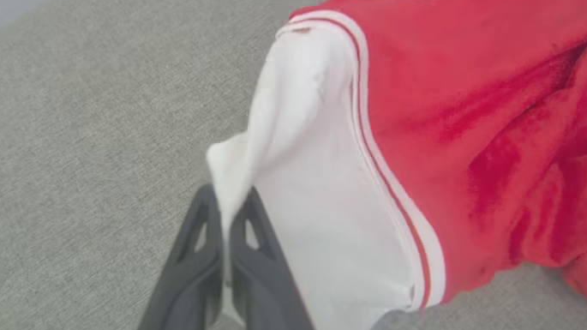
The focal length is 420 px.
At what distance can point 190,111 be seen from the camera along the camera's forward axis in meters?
0.257

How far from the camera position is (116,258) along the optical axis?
0.218 m

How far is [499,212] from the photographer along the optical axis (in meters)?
0.219

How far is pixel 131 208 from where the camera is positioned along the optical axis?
23.0 cm

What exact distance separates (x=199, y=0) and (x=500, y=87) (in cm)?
20.5

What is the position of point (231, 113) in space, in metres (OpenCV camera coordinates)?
(-0.038, -0.032, 0.256)

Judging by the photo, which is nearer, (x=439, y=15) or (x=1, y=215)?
(x=1, y=215)

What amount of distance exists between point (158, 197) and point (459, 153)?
0.164m

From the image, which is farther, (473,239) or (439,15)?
(439,15)

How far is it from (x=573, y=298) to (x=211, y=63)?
24.4cm

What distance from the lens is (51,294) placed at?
0.689 feet

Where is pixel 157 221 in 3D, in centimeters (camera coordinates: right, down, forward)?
(-7.6, 3.2, 22.7)

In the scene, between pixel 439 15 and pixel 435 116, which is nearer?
pixel 435 116

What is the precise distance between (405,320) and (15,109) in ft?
0.881

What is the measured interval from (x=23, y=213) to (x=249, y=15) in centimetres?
19.4

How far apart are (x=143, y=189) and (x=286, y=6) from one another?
0.160 meters

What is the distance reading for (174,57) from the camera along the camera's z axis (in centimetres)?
27.6

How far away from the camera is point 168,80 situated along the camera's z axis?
0.267 meters

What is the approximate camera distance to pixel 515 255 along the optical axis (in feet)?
0.720

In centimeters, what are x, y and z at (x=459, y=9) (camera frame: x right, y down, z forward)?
(10.6, -10.0, 28.2)

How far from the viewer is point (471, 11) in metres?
0.282
